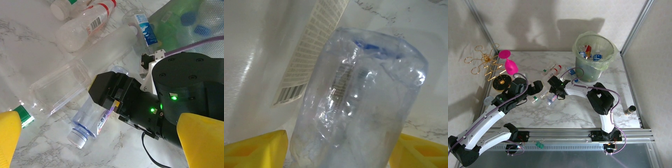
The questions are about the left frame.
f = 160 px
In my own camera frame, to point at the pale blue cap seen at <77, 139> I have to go down.
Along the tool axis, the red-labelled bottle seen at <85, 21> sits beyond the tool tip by 0.26 meters.
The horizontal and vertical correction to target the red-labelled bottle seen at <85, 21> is 0.03 meters left and 0.01 meters up.
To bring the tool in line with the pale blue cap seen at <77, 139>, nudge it left.
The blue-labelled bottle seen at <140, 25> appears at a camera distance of 0.41 meters.
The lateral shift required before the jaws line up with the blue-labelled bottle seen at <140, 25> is 0.11 meters right.
